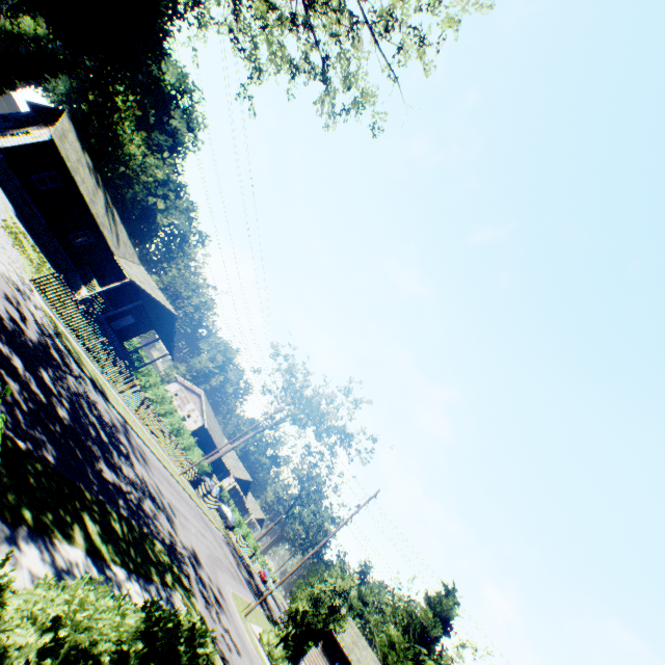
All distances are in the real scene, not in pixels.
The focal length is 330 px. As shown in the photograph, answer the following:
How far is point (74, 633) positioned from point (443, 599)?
2064 inches

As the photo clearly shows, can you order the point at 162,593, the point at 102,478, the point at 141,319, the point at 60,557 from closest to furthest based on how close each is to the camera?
the point at 60,557 < the point at 162,593 < the point at 102,478 < the point at 141,319

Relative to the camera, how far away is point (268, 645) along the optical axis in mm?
20812

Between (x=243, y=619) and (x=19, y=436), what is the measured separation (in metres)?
19.5

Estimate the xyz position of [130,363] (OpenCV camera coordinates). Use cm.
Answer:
(-2074, 315, 3412)

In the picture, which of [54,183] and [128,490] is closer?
[128,490]

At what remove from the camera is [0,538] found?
4785mm

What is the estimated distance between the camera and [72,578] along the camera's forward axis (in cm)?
590

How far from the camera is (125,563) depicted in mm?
8320

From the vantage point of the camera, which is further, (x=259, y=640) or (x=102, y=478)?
(x=259, y=640)

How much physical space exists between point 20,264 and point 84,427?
33.5ft

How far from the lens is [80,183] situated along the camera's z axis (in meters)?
26.7

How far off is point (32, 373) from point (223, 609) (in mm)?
14858

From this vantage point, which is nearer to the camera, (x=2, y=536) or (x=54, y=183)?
(x=2, y=536)

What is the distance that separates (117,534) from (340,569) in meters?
19.8

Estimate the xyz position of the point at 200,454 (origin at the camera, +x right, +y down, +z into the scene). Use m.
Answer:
(-14.46, 13.32, 36.28)

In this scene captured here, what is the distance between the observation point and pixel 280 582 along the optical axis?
72.2 ft

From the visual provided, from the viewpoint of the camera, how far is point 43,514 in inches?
240

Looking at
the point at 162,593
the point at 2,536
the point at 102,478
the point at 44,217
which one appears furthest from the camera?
the point at 44,217

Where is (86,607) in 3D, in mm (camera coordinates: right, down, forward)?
(-3282, 3671, 4441)

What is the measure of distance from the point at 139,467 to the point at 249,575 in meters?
35.1

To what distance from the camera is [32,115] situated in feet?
95.3

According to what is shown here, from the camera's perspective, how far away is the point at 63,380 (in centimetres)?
1227
